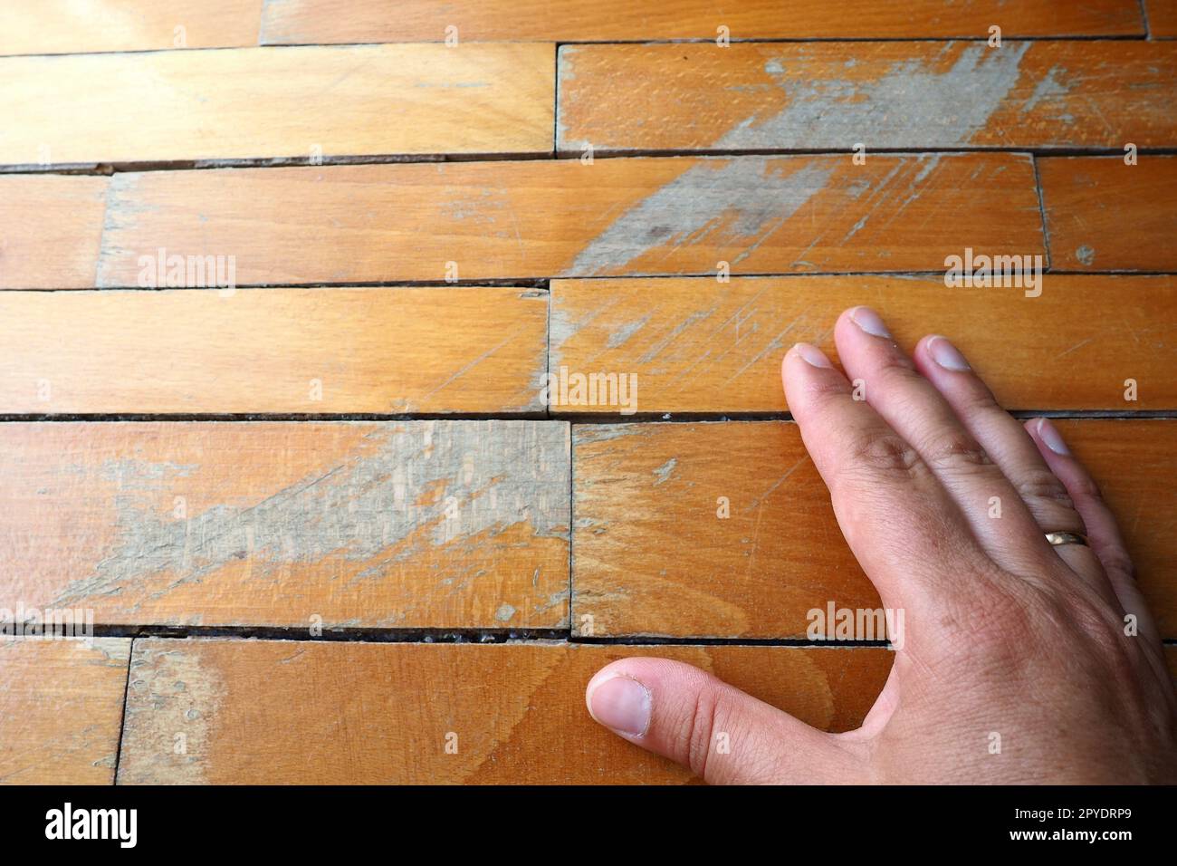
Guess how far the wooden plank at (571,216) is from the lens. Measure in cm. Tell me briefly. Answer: 42.0 cm or so.
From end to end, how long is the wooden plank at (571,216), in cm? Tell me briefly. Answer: About 35.0 cm.
